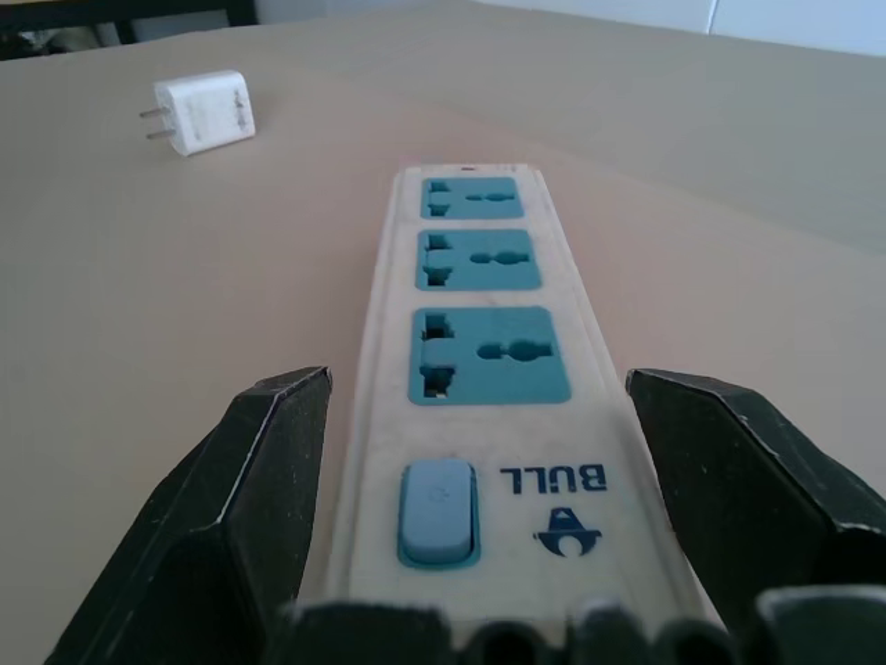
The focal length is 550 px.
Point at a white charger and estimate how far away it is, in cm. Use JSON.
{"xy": [202, 114], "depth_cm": 31.4}
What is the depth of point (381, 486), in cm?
9.0
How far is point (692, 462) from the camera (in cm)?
8.0
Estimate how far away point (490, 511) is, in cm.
8.6
